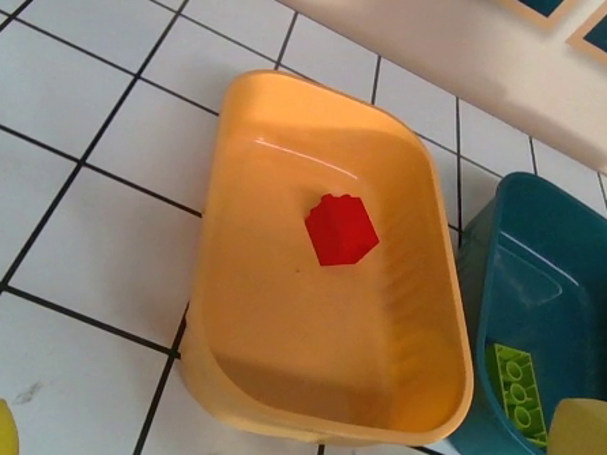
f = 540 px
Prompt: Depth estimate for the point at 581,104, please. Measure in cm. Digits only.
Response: 60.1

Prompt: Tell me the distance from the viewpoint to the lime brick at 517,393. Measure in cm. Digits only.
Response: 37.8

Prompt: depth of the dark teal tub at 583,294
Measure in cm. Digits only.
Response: 49.1

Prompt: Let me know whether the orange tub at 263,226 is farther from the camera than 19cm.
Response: Yes.

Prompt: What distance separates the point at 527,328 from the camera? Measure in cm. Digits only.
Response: 44.0

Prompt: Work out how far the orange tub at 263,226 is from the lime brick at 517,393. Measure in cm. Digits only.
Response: 21.0

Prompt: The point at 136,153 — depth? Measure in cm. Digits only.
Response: 36.9

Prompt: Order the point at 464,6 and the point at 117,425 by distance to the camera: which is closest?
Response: point at 117,425

